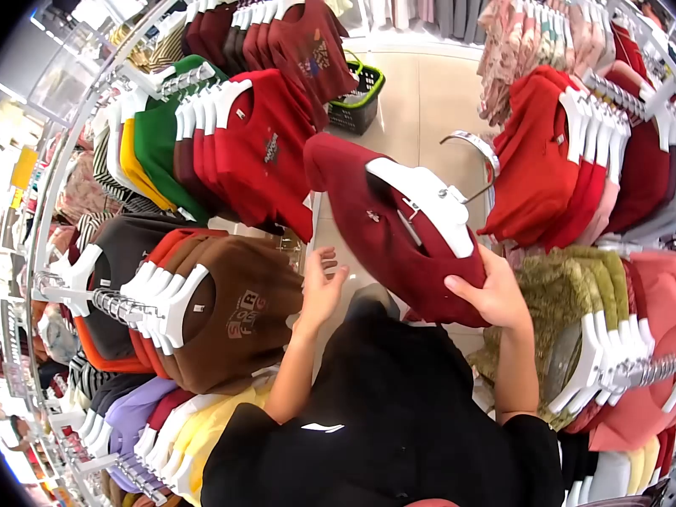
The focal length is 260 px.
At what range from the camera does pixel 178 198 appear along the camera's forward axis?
2.245 ft

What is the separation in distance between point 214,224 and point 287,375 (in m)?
1.565

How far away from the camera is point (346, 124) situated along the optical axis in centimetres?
158.7

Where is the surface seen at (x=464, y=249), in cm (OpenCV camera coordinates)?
(14.7, -0.5, 27.9)

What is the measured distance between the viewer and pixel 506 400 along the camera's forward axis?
0.326 metres

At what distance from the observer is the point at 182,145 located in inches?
23.55

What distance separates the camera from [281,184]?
898 millimetres

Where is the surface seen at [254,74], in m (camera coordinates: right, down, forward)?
(-0.254, -0.522, 0.609)

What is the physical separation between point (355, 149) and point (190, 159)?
55.4 centimetres

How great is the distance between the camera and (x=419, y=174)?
24.6cm

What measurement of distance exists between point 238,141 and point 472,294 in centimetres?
67.5

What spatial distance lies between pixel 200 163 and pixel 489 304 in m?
0.711

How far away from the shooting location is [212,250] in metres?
0.544

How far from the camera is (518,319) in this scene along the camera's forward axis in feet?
0.893

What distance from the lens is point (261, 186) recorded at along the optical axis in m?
0.767

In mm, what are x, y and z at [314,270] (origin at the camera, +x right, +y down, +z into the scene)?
(-41, 29, 455)
